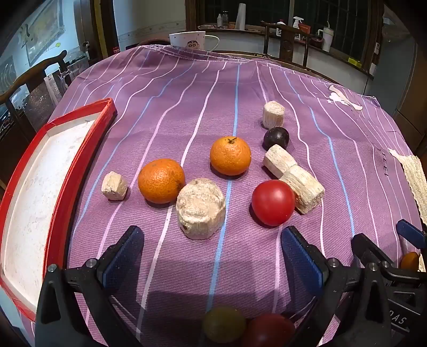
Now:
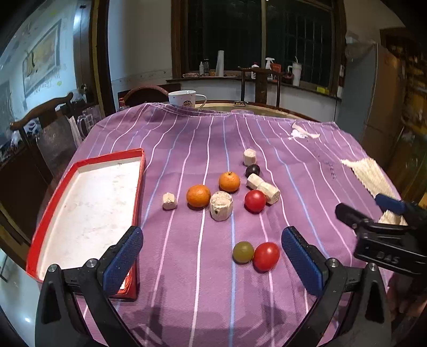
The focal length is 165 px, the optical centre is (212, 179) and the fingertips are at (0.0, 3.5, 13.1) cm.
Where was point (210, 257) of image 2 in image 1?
[165, 307]
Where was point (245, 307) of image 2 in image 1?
out of view
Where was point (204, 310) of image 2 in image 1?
out of view
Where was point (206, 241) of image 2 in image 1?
[163, 277]
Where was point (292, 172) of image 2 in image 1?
[337, 153]
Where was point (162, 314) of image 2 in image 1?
out of view
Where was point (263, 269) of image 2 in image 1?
out of view
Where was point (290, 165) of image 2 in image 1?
[336, 140]
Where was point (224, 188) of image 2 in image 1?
[219, 168]
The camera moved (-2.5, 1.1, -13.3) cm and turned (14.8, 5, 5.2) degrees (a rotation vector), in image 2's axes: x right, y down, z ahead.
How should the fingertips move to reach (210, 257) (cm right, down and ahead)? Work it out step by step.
Same point in image 1: (165, 307)
Lens distortion: too large to triangulate
Estimated depth ~ 18.2 cm
Right of the camera ~ -0.3 cm
Down from the camera ~ 9.4 cm
From the fingertips = (right, down, depth) - fingertips = (-0.3, 9.4, 18.2) - (0.0, 3.5, 13.1) = (-0.3, 5.9, 5.1) cm
Would closing now pinch that exact spot? no
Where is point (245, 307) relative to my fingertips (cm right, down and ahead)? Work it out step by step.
Same point in image 1: out of view, so can't triangulate
Estimated depth ~ 13.1 cm
Right of the camera ~ 3.5 cm
Down from the camera ~ 13.5 cm
From the fingertips = (right, down, depth) - fingertips = (3.5, 13.5, 13.1) - (0.0, 3.5, 13.1) = (3.5, 10.0, 0.0) cm
Would closing now pinch that exact spot? no
